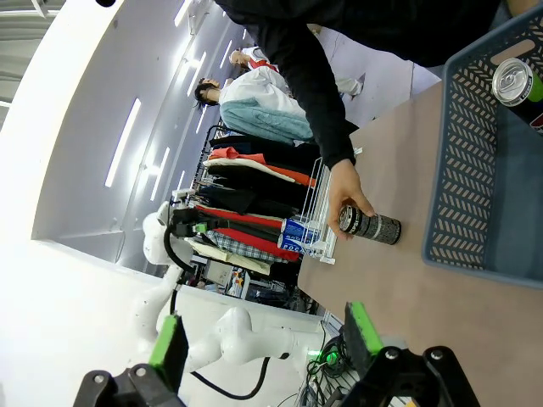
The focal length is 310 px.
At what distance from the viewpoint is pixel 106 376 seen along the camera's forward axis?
76 mm

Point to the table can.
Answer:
(373, 225)
